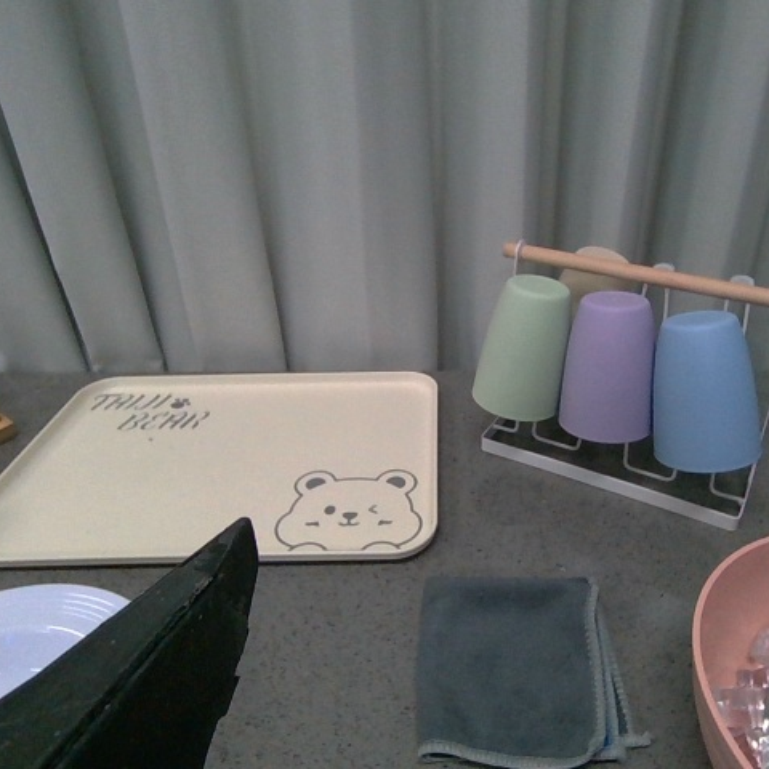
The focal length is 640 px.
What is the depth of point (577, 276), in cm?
53.6
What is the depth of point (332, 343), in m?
0.72
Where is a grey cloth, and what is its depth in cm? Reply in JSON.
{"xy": [519, 689], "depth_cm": 37.6}
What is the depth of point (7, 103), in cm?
56.6
